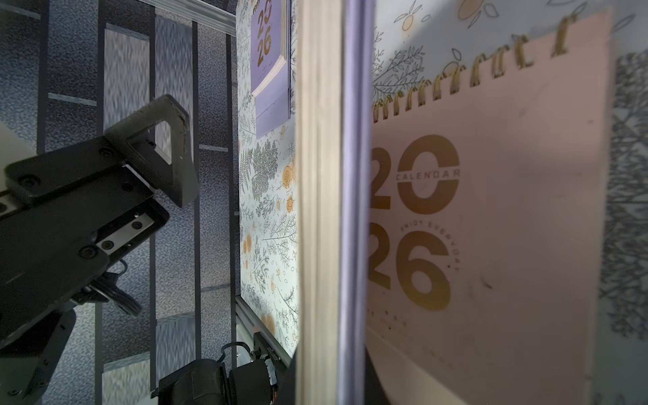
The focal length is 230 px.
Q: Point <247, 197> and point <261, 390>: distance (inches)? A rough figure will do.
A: 13
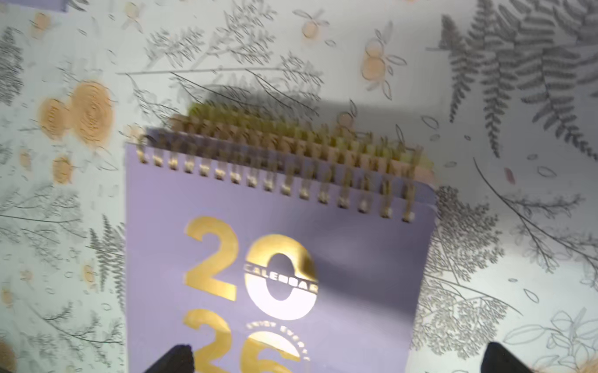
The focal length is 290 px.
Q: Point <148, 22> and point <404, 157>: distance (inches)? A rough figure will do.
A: 8
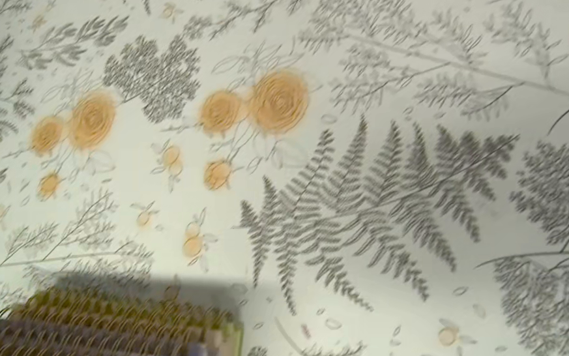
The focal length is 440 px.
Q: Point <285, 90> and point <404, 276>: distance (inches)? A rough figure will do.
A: 5
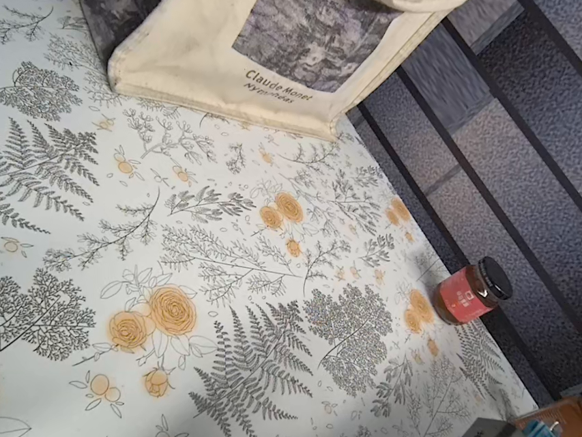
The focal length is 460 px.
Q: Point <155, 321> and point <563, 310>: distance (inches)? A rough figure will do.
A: 24
